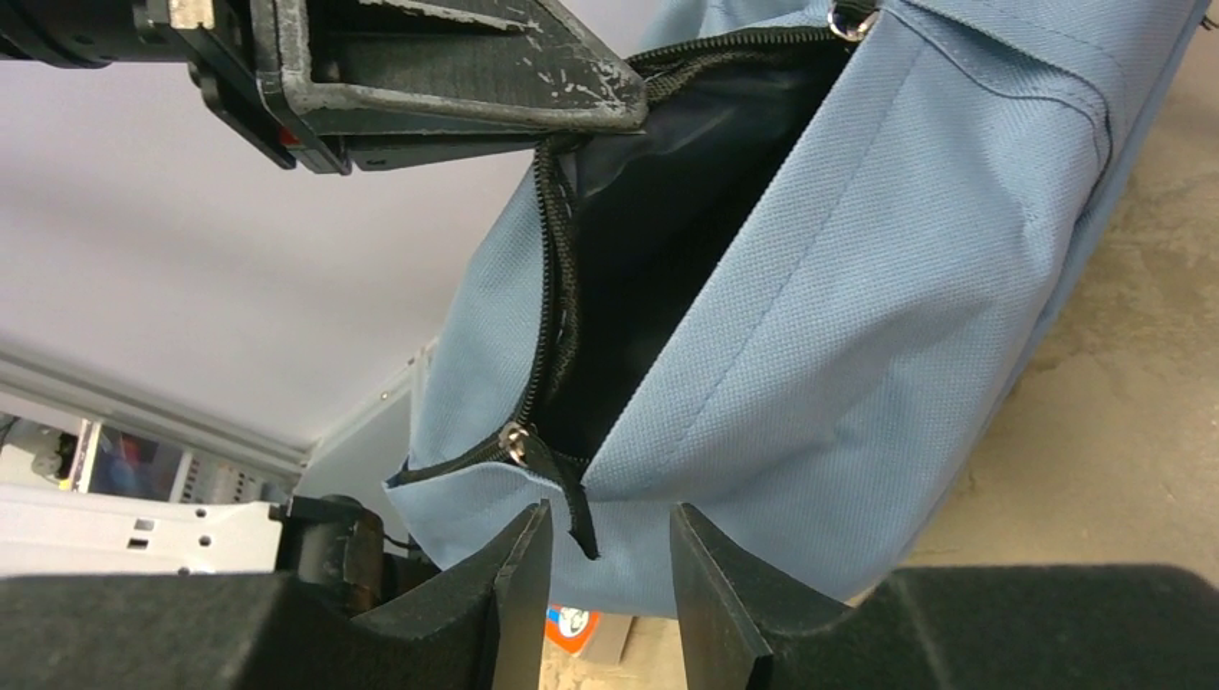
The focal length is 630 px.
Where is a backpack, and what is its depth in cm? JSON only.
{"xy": [772, 273], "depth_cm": 14.5}
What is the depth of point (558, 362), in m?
0.17
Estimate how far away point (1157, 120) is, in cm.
32.2
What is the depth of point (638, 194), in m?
0.19
